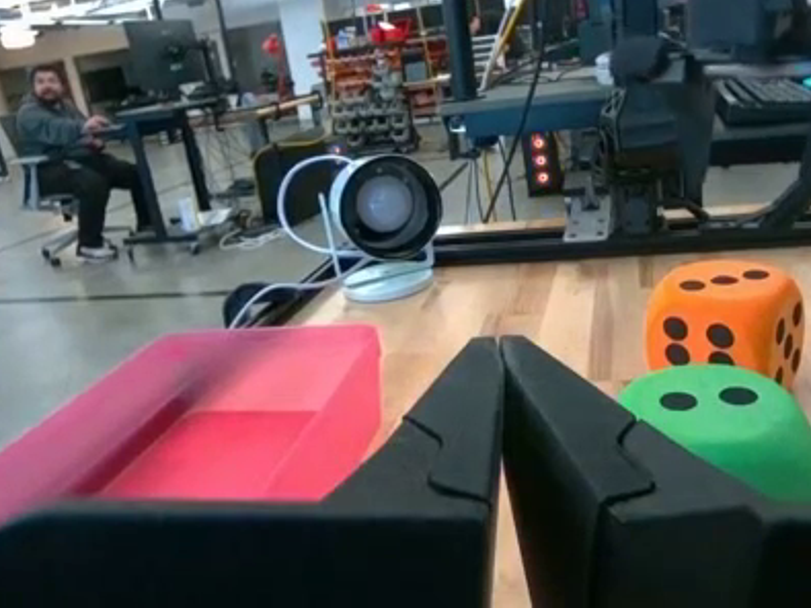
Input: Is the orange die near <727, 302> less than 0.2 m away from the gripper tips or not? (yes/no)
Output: No.
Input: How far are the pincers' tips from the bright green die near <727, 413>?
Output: Around 8.8 in to the bright green die near <727, 413>.
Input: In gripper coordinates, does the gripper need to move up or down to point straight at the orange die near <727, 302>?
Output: To aim directly at the orange die near <727, 302>, the end effector must shift, in its own frame, down.
